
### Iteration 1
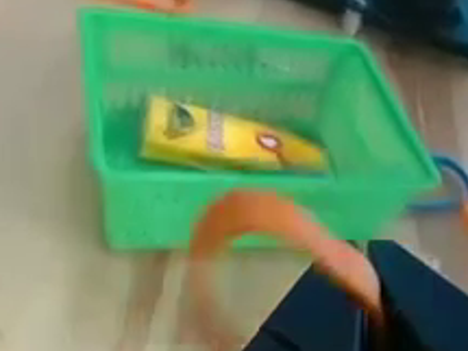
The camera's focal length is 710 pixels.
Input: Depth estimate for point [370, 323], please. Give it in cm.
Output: Roughly 8.5 cm
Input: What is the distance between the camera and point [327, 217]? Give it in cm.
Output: Roughly 32.1 cm

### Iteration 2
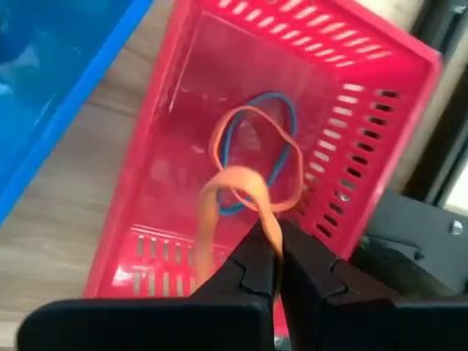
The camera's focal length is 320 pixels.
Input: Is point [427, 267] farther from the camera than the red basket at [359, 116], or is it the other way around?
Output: Point [427, 267]
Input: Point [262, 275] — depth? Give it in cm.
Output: Roughly 6.6 cm
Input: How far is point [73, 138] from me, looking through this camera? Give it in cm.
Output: Roughly 16.0 cm
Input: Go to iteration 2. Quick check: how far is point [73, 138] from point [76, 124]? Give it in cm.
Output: Roughly 0.7 cm
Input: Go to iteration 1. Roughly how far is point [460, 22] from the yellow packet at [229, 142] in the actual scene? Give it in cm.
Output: Roughly 25.4 cm
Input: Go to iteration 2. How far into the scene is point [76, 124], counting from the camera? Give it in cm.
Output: Roughly 15.8 cm
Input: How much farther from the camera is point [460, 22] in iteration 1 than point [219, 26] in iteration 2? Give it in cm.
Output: 35.6 cm
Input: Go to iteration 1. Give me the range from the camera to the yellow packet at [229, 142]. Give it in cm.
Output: Roughly 35.6 cm
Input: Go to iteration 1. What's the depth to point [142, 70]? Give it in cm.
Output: Roughly 36.3 cm
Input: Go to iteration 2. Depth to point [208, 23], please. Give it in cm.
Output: Roughly 15.6 cm
